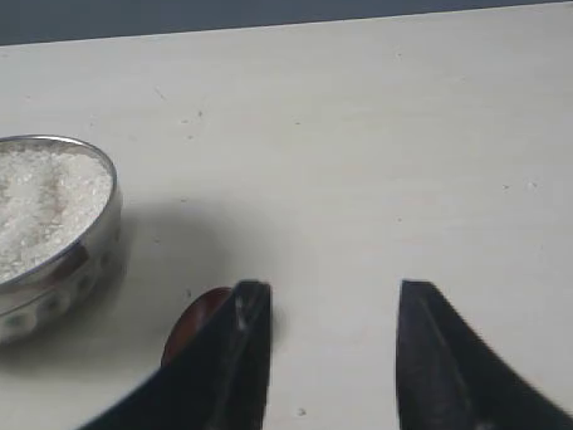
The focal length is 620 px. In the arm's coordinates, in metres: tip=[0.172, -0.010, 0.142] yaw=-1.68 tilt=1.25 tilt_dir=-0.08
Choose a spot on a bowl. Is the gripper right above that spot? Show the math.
Bowl: pixel (27, 260)
Where the gripper would land: below the image
Error right in the image: about -0.159 m
Error up in the image: about 0.132 m
Image right, in the arm's axes = (cos(yaw), sin(yaw)) = (cos(-1.68), sin(-1.68)) = (-0.109, -0.994)
Image up, in the arm's axes = (-sin(yaw), cos(yaw)) = (0.994, -0.109)
Move = error right * image right + error up * image up = -0.159 * (-0.109, -0.994) + 0.132 * (0.994, -0.109) = (0.149, 0.144) m
Target = tip + move = (0.172, -0.010) + (0.149, 0.144) = (0.321, 0.134) m
Distance to move = sqrt(0.149^2 + 0.144^2) = 0.207 m
Lined up (within 0.02 m)? 0.207 >= 0.02, so no
